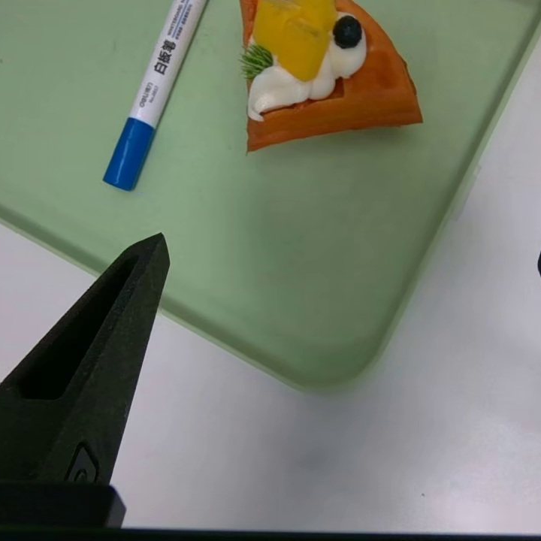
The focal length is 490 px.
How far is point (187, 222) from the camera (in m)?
0.270
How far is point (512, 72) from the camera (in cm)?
24.6
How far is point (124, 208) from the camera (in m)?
0.278
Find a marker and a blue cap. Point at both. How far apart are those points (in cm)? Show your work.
Marker: at (153, 80), depth ≈ 26.6 cm
Blue cap: at (134, 143), depth ≈ 26.7 cm
Gap in the image plane ≈ 3.7 cm
Depth gap = 26.7 - 26.6 = 0.1 cm
Total distance = sqrt(gap in the image plane^2 + depth gap^2) = sqrt(3.7^2 + 0.1^2) = 3.7 cm
